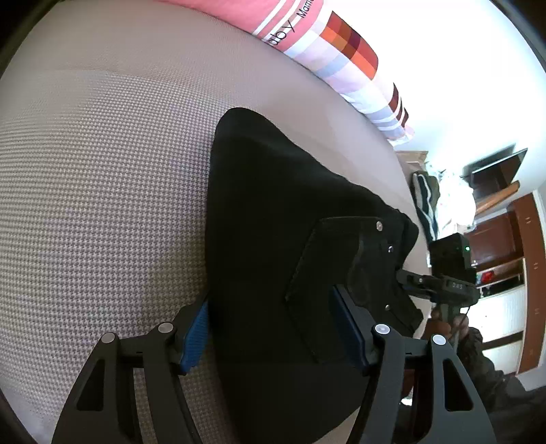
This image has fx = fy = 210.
[request] Give the depth of the black pants at pixel x=273, y=239 relative to the camera. Don't guess: give "not visible" if it isn't shown.
[reply] Close to 5.0 inches.
